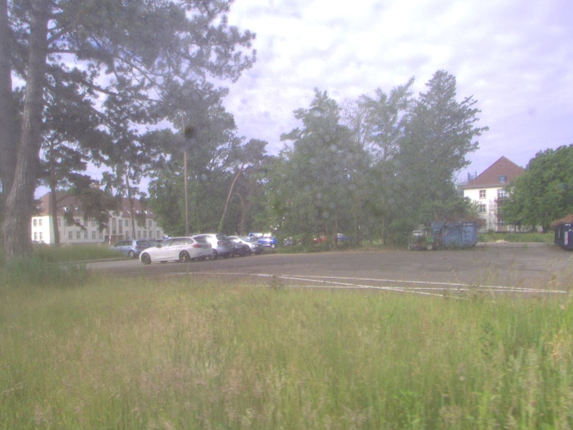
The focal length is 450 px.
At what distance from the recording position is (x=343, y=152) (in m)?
29.1

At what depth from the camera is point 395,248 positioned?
2945cm

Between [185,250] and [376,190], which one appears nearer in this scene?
[185,250]

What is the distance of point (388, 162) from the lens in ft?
93.2

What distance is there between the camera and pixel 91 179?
138 feet

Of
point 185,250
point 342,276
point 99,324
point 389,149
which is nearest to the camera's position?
point 99,324

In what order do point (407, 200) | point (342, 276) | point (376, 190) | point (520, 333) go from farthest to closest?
point (407, 200) > point (376, 190) > point (342, 276) > point (520, 333)

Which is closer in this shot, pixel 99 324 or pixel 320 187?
pixel 99 324

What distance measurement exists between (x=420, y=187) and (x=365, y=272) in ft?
56.4

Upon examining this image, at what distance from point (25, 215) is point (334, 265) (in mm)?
10305

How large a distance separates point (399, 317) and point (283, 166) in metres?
25.2

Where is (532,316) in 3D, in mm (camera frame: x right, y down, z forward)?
(2514, 1009, 4874)

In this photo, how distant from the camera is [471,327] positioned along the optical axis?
4440 millimetres

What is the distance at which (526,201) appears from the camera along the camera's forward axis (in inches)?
3241

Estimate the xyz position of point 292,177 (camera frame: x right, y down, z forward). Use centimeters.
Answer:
(35, -247, 3158)

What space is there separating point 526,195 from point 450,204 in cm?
1349

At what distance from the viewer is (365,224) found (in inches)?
1227

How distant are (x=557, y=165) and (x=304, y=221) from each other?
176 feet

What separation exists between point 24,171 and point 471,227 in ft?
83.6

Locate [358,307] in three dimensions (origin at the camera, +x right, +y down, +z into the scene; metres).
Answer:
(0.89, 1.11, 5.71)

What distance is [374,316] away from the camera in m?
5.18

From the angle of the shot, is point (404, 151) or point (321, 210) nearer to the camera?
point (404, 151)

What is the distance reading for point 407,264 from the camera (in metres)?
17.6
